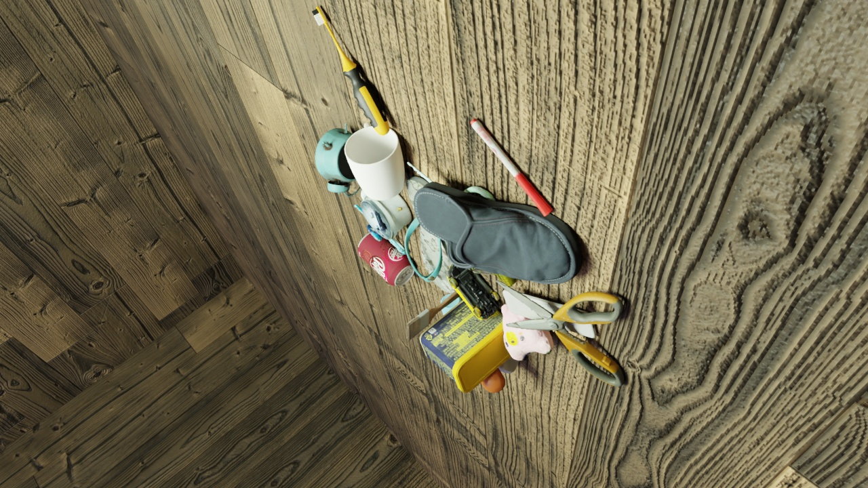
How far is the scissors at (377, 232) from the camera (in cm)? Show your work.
Edges: (369, 202), (401, 254)
Physical size across the line of sight ≈ 11.4 cm
Size in the image = sqrt((401 - 369)^2 + (254 - 202)^2) = 61 px
Focal length ≈ 620 px
Distance = focal length * physical size / size in the image = 620 * 11.4 / 61 = 115.9 cm
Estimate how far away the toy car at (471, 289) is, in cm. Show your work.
Edges: (452, 265), (493, 314)
Physical size across the line of sight ≈ 10.3 cm
Size in the image = sqrt((493 - 452)^2 + (314 - 265)^2) = 64 px
Distance = focal length * physical size / size in the image = 620 * 10.3 / 64 = 99.8 cm
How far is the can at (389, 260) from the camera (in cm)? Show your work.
Edges: (362, 237), (408, 281)
Physical size across the line of sight ≈ 12.4 cm
Size in the image = sqrt((408 - 362)^2 + (281 - 237)^2) = 64 px
Distance = focal length * physical size / size in the image = 620 * 12.4 / 64 = 120.1 cm
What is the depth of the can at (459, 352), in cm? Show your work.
Edges: (437, 366), (500, 313)
Physical size across the line of sight ≈ 13.6 cm
Size in the image = sqrt((500 - 437)^2 + (366 - 313)^2) = 82 px
Distance = focal length * physical size / size in the image = 620 * 13.6 / 82 = 102.8 cm
